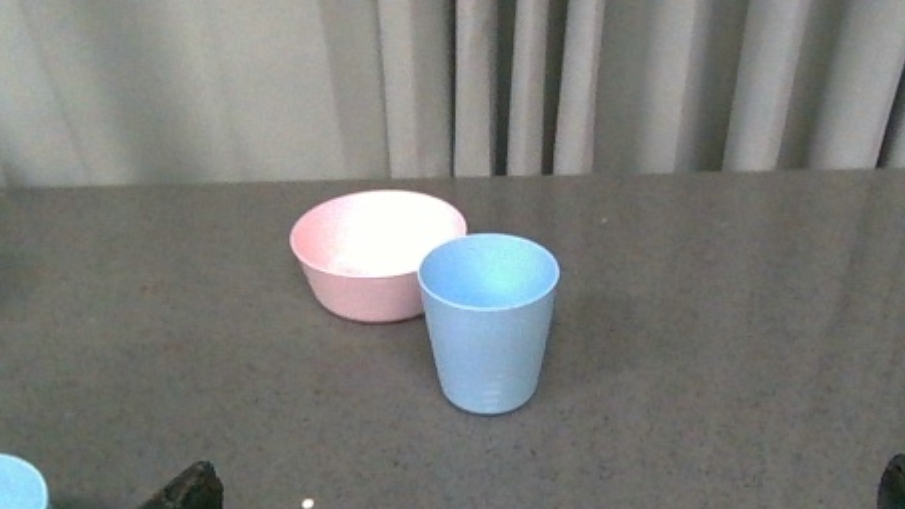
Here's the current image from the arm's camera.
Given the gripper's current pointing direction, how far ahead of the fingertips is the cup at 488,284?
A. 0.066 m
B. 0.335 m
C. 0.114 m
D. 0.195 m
B

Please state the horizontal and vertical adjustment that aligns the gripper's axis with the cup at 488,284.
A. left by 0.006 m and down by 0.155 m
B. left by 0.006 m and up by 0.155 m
A

